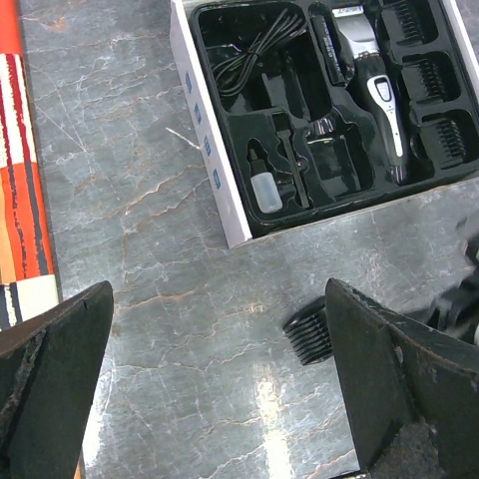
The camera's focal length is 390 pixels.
| the white box seen at 185,54 forward distance from tips along the approach axis | 24 cm |
| L/R offset from the gripper to the white box seen at 185,54 | 3 cm to the left |
